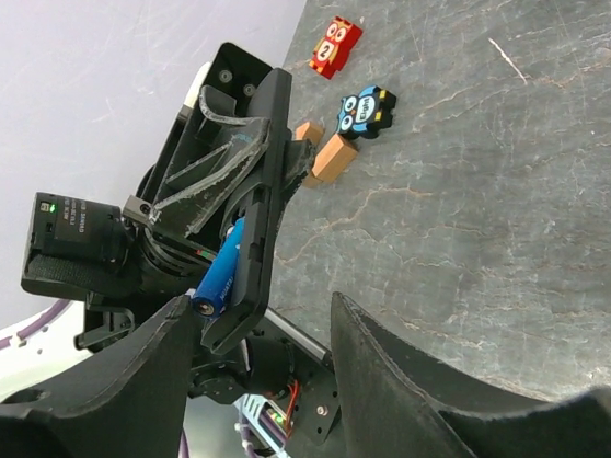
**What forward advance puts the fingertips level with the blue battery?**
0.5 centimetres

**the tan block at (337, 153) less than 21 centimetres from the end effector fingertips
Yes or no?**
no

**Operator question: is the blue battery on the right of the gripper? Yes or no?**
no

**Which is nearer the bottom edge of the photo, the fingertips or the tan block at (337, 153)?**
the fingertips

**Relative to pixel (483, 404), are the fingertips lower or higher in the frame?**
higher

